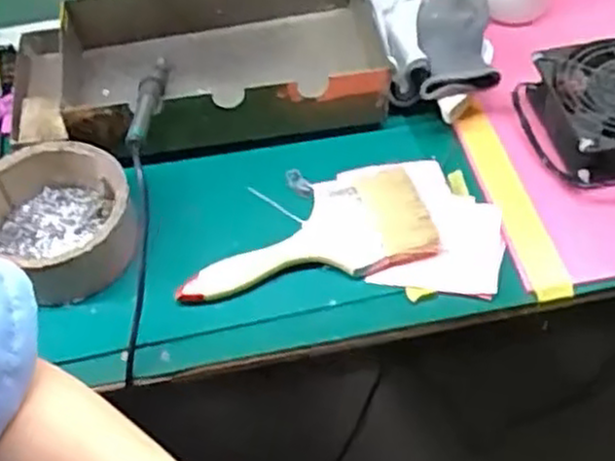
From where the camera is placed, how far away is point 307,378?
115.9 centimetres

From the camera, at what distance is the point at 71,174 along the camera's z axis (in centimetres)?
62.2

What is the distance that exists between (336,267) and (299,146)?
0.134 m

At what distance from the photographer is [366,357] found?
1155 mm

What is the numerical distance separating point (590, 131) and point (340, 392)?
658 millimetres

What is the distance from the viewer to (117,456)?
35.9 centimetres

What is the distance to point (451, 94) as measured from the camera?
63.0cm

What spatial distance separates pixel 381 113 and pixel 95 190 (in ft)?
0.818

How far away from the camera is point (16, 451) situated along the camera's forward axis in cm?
36.1

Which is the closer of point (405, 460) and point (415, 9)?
point (415, 9)

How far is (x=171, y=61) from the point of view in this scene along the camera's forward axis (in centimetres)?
69.8

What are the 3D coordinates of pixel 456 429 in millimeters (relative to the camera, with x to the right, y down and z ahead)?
(214, 285, 1099)

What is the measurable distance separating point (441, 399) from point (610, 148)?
61.5 centimetres

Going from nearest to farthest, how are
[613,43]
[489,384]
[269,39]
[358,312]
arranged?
[358,312] → [613,43] → [269,39] → [489,384]

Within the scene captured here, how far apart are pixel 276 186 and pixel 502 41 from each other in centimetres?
28.3

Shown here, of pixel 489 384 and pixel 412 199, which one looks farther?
pixel 489 384

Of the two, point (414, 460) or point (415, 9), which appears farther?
point (414, 460)

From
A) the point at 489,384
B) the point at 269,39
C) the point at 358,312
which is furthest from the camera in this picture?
the point at 489,384

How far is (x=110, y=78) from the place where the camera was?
27.34 inches

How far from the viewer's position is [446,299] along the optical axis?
557mm

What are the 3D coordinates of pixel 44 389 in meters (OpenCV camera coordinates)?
(-0.131, 0.079, 0.375)

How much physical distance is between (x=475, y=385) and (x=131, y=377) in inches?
27.25

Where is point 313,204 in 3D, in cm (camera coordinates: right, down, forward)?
(0.5, -2.1, 61.0)
